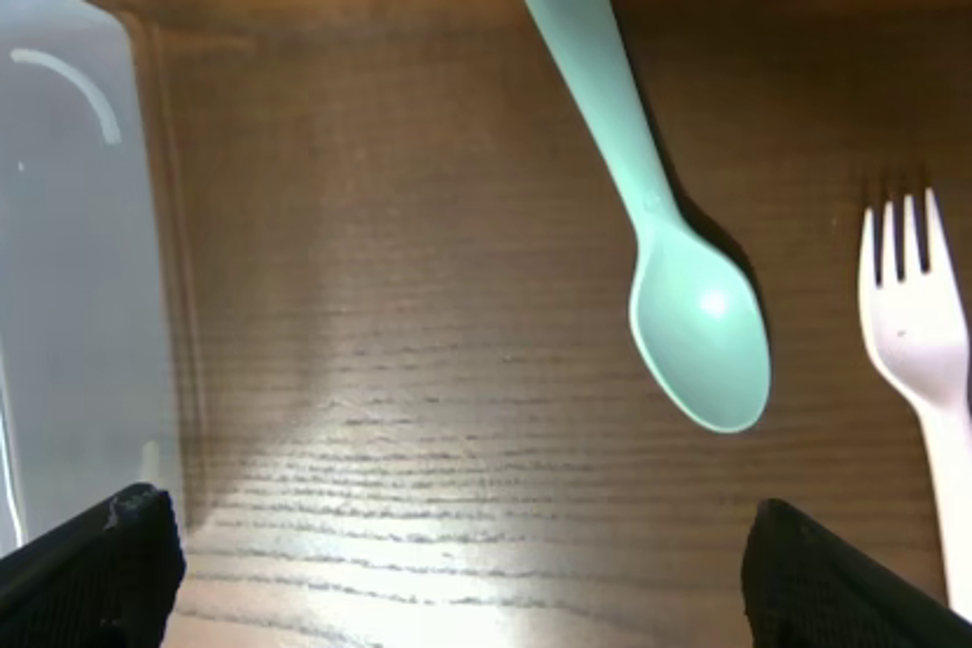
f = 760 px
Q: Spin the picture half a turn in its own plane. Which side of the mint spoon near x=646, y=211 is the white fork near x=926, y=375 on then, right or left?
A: Left
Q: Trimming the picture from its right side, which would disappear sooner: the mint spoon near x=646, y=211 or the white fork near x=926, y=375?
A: The white fork
